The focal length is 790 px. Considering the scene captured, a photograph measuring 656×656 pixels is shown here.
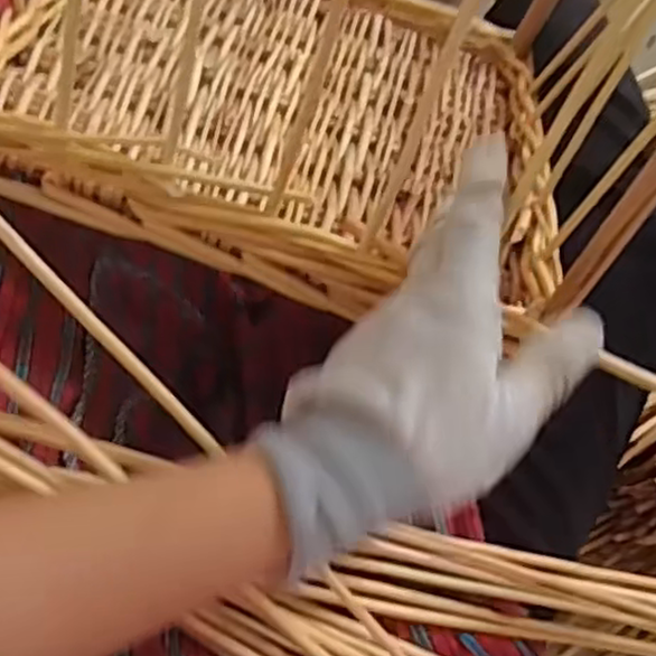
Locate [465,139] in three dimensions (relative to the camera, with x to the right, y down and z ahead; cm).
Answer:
(8.8, -12.1, 52.3)

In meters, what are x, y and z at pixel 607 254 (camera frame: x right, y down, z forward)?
(0.121, -0.031, 0.349)

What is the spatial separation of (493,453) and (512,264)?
0.178 m

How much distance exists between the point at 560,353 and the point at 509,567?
0.154 meters

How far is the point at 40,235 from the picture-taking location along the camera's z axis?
422 millimetres

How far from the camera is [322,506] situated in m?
0.268

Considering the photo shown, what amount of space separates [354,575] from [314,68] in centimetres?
31.6

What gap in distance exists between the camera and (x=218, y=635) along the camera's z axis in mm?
355

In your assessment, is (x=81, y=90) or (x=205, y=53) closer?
(x=81, y=90)

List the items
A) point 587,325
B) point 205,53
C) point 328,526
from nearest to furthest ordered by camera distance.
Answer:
point 328,526, point 587,325, point 205,53

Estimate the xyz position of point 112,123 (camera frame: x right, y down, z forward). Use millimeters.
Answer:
(-110, -103, 404)

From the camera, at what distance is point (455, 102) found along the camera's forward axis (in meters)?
0.552

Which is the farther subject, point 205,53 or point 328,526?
point 205,53

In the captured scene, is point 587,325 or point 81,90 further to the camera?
point 81,90

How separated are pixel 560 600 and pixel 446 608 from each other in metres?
0.065

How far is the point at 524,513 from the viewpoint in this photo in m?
0.427

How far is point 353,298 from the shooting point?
1.248ft

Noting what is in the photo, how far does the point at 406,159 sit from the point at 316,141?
2.35 inches

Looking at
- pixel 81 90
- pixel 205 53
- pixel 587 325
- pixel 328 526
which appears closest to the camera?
pixel 328 526

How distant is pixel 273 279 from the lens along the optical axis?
38.7cm

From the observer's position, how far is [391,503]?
0.903 ft

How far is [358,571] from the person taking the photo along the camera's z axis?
389 mm

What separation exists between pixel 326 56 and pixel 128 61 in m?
0.144
